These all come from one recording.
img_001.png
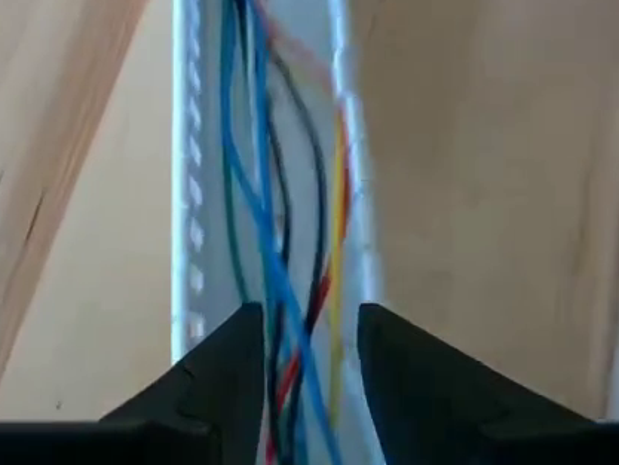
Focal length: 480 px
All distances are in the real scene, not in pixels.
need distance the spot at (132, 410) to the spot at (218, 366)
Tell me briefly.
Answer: 1.6 cm or so.
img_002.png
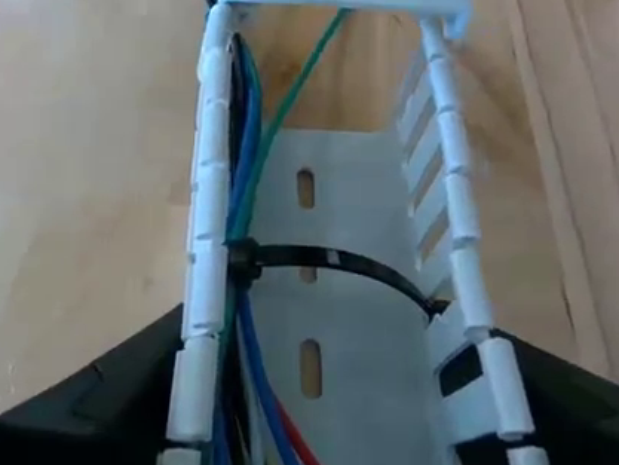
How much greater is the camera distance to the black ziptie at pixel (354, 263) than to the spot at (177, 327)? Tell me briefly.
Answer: Roughly 2.3 cm farther from the camera.
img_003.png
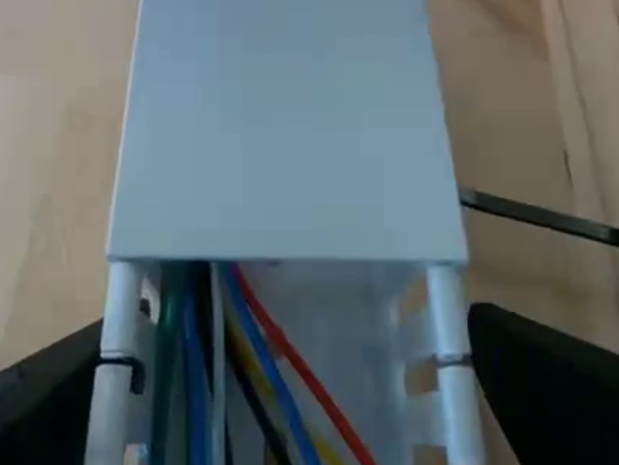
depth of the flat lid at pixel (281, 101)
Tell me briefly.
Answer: Maybe 9.1 cm.
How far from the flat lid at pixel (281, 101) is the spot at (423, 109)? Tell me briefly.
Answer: That's roughly 2.7 cm.
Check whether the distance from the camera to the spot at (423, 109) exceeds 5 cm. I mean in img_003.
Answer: yes
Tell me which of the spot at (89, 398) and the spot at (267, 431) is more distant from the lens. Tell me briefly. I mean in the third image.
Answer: The more distant is the spot at (267, 431).
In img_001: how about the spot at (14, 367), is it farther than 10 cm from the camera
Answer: yes
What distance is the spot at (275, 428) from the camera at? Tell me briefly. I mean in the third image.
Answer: It's 10.5 cm away.
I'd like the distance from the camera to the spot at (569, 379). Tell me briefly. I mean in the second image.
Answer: Approximately 7.2 cm.
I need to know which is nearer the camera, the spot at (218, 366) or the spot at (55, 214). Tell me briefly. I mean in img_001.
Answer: The spot at (218, 366) is nearer the lens.
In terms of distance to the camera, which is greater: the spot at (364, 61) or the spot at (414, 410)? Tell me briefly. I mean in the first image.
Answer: Probably the spot at (364, 61).
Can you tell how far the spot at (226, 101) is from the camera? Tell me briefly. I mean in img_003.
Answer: I'd say 9.0 cm.
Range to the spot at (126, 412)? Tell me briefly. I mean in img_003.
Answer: About 7.6 cm.
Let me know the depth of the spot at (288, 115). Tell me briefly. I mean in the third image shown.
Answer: The depth is 9.0 cm.
